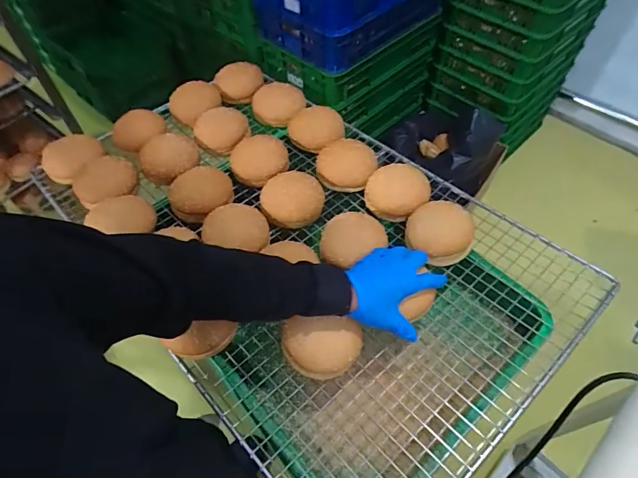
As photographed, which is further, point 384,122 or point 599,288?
point 384,122

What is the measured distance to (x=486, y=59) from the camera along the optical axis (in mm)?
1562

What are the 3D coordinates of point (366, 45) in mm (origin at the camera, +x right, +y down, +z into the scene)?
(160, -649, 1378)

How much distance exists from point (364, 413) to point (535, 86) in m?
1.530

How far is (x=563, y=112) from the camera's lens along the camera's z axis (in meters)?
2.110

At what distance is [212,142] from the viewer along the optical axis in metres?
0.785

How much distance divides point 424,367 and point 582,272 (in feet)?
0.903

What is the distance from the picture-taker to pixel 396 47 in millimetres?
1451

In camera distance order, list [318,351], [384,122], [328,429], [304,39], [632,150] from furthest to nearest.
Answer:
1. [632,150]
2. [384,122]
3. [304,39]
4. [328,429]
5. [318,351]

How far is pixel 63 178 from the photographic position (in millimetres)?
747

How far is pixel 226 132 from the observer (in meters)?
0.785

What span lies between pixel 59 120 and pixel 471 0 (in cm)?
144.9

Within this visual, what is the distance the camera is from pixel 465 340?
2.070 ft

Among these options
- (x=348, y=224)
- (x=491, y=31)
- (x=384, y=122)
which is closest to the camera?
(x=348, y=224)

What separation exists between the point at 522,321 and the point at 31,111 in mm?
1500

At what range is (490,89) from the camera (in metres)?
1.639

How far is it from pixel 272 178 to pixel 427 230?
279 mm

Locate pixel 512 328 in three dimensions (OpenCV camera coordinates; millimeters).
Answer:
(278, 129, 592)

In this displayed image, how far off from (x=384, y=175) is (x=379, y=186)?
0.023m

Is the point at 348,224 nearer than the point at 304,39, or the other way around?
the point at 348,224

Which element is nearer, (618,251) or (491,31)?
(491,31)

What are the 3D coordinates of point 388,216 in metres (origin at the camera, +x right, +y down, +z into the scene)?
(0.117, -0.039, 0.697)

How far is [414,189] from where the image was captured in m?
0.710
